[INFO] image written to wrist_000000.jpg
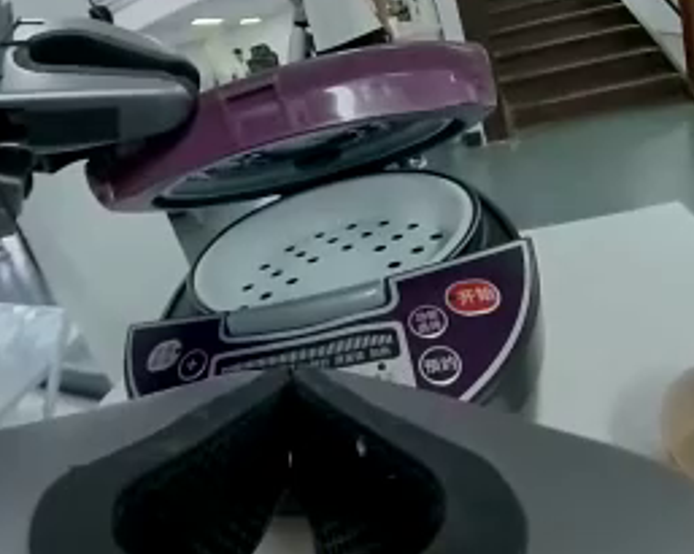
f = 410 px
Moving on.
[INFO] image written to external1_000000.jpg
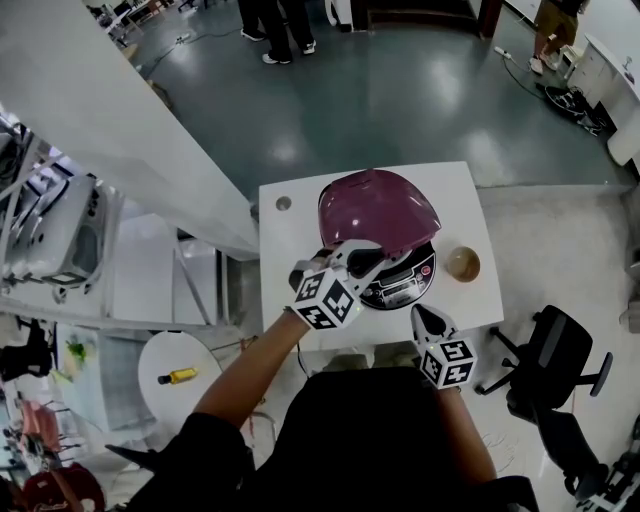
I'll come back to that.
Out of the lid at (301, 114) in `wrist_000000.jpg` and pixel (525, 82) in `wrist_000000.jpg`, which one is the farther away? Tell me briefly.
Pixel (525, 82) in `wrist_000000.jpg`, it's more distant.

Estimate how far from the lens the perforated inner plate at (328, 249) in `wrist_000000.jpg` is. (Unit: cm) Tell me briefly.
About 38.9 centimetres from the camera.

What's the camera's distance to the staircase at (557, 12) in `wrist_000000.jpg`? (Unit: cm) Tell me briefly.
Roughly 250.9 centimetres from the viewpoint.

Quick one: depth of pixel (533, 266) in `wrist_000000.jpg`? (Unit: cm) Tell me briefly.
The depth is 18.9 centimetres.

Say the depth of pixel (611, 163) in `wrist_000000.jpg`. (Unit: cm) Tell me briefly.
About 174.2 centimetres.

